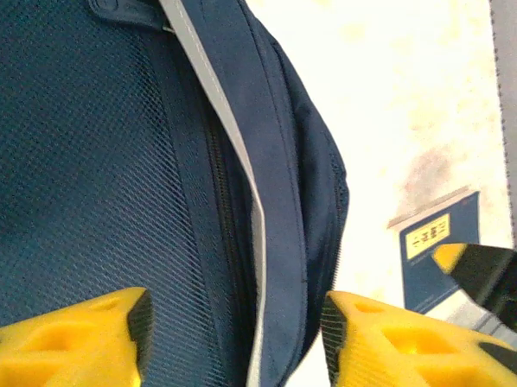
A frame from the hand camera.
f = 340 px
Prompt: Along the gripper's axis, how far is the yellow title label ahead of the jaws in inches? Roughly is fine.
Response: 11 inches

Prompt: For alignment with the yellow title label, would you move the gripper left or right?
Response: right

